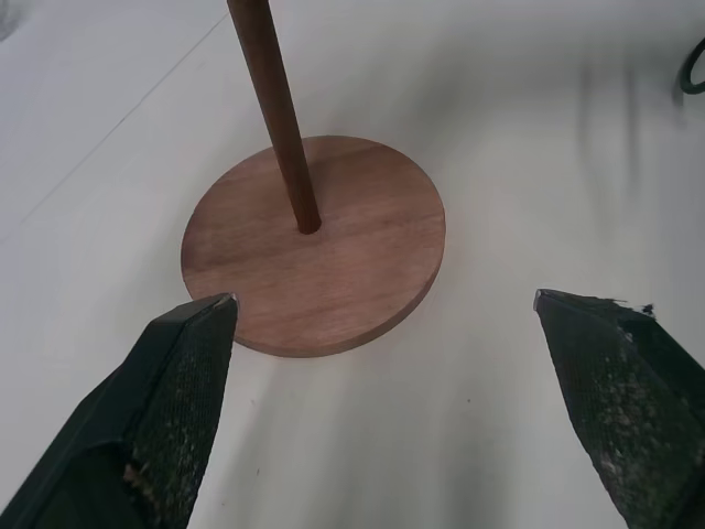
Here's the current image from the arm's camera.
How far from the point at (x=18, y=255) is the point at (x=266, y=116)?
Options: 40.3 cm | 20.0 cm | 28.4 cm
20.0 cm
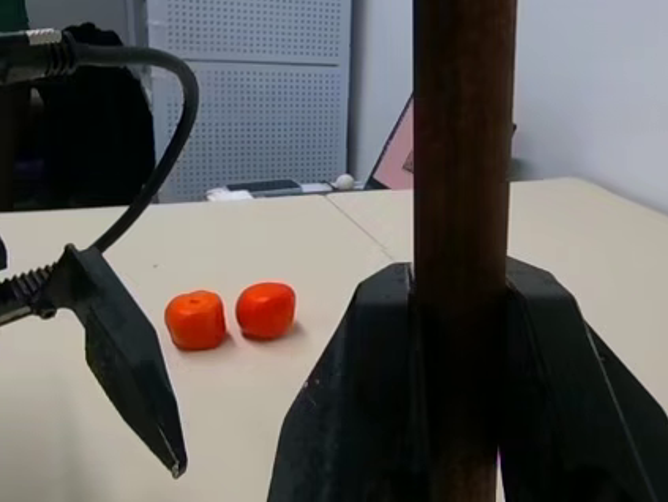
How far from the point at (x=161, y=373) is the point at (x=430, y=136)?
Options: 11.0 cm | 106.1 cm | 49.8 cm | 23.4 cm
11.0 cm
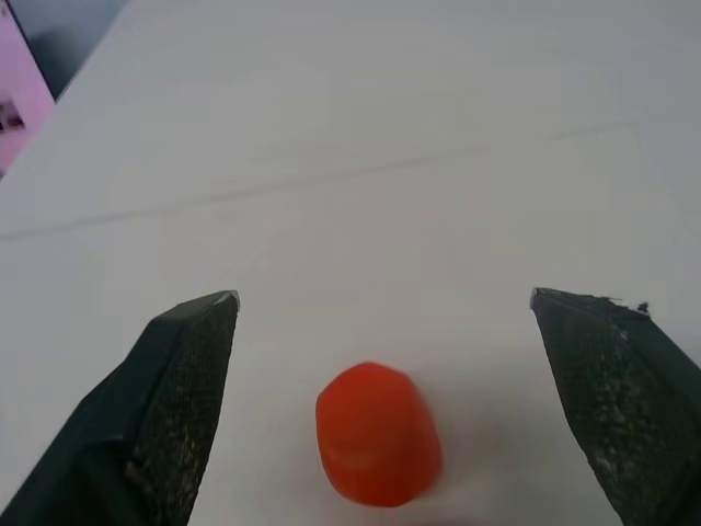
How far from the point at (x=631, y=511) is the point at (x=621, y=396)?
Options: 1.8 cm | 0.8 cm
1.8 cm
